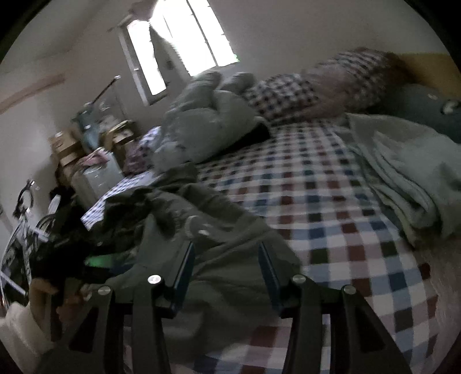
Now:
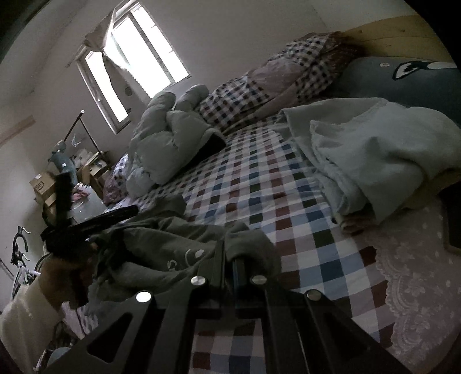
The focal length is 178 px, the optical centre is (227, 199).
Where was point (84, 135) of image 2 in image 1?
[114, 101]
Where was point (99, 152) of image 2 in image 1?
[127, 121]
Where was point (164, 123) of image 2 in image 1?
[209, 101]
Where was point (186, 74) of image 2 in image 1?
[235, 59]
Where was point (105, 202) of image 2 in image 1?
[124, 171]
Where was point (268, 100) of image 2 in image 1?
[317, 103]
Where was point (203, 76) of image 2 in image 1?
[251, 66]
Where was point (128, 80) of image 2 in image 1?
[171, 54]
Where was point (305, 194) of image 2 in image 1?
[364, 202]
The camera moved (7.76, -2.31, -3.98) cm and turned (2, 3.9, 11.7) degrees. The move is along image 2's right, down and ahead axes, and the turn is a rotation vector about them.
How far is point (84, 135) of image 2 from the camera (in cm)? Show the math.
In image 1: (114, 101)
Lens distortion: too large to triangulate
Depth by eye ≈ 134.0 cm
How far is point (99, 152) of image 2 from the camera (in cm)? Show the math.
In image 1: (127, 121)
Lens distortion: too large to triangulate
Depth by eye ≈ 136.7 cm
